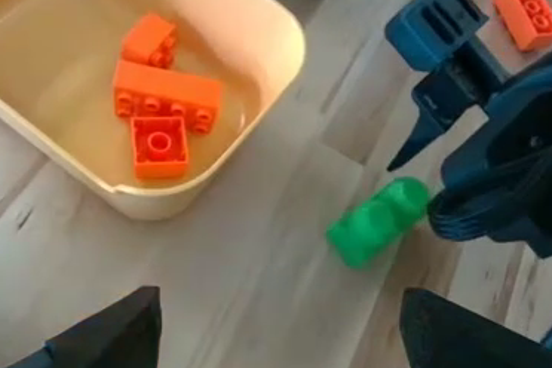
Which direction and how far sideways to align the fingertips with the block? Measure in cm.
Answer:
7.0 to the right
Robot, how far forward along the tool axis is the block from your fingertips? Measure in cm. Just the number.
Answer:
18.6
